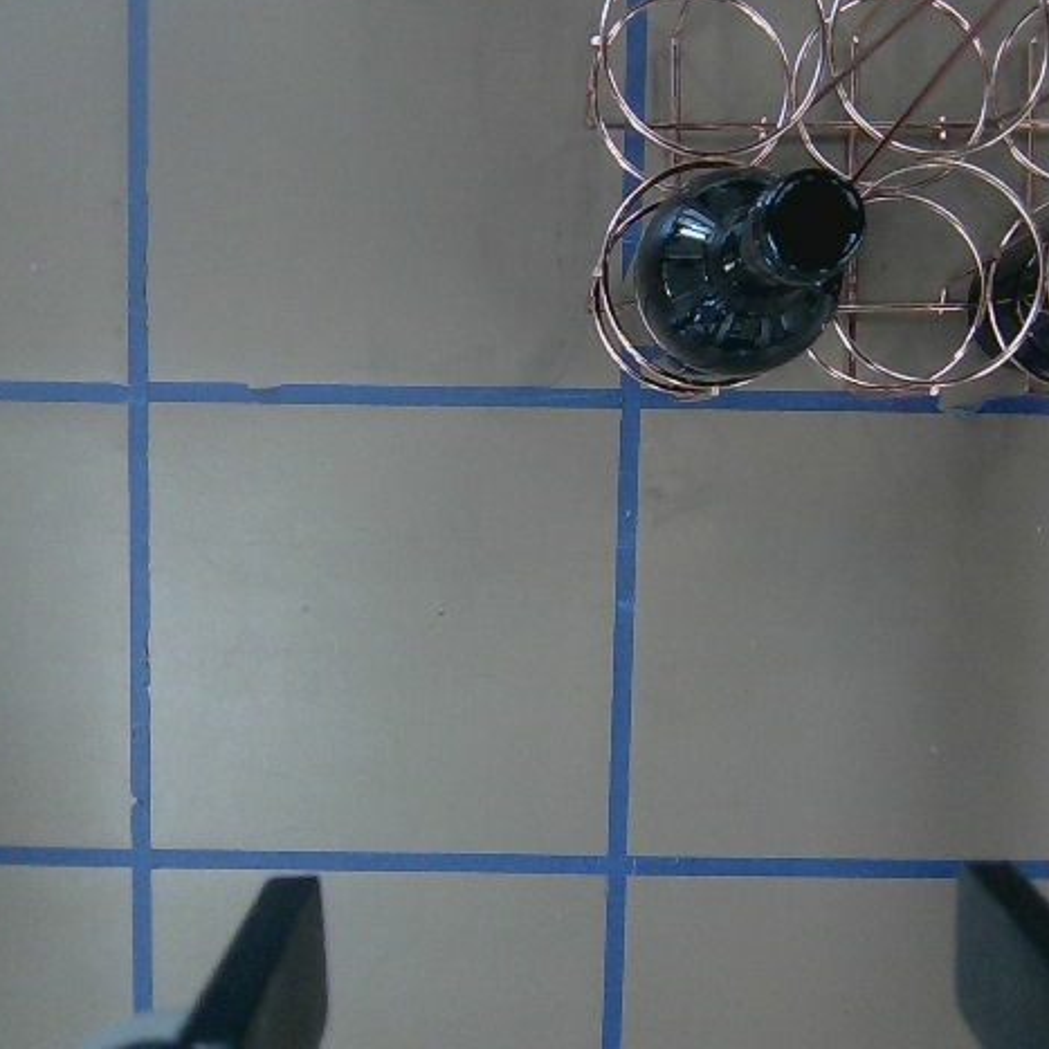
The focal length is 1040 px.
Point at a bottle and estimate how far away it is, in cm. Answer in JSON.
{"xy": [742, 257], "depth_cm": 29.4}
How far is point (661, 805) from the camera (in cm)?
53.4
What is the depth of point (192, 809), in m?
0.533
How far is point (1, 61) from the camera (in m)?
0.504
